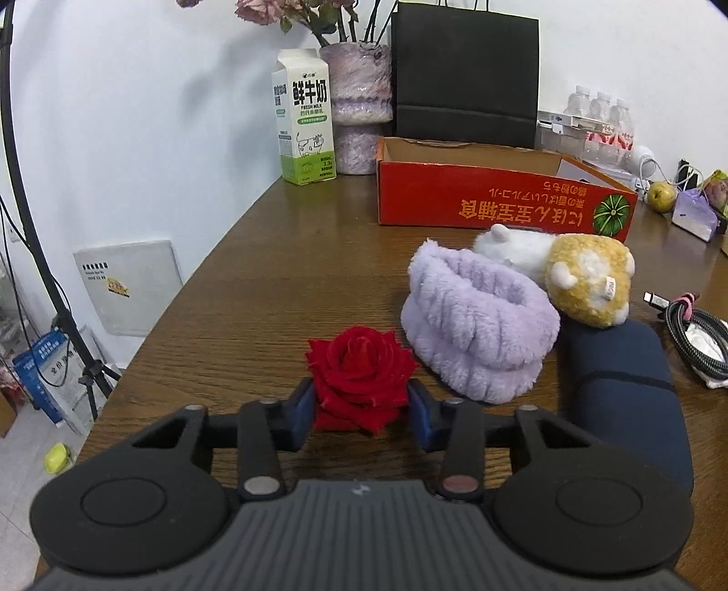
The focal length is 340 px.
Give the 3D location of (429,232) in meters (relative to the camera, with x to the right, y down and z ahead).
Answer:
(0.070, -0.073, 0.344)

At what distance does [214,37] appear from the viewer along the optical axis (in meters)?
0.495

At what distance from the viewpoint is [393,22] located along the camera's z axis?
0.431 metres

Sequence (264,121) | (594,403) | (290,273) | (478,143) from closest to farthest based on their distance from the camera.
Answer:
(594,403), (290,273), (478,143), (264,121)

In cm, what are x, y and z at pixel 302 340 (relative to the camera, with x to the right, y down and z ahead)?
(-3.8, 2.4, 21.2)

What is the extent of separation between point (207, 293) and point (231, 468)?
16.8 centimetres

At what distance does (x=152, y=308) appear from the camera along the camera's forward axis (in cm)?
88.2

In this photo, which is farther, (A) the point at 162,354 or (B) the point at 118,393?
(A) the point at 162,354

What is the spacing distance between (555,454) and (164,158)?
861mm

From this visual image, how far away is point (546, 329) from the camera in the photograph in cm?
13.7

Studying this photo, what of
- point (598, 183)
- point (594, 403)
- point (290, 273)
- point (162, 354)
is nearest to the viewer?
point (594, 403)

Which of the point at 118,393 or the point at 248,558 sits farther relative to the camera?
the point at 118,393

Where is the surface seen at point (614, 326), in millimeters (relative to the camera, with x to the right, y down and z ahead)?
(155, 14, 168)

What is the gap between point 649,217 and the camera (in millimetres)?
457

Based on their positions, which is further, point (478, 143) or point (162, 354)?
point (478, 143)

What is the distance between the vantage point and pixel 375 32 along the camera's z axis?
0.486 m

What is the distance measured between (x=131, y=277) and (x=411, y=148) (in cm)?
83.1

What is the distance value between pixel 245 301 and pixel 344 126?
0.406 metres

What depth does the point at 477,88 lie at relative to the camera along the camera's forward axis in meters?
0.469

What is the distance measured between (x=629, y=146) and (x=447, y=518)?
33.51 inches

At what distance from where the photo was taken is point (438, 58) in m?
0.448

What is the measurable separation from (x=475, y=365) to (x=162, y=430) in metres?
0.129

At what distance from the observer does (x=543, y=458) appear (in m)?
0.064
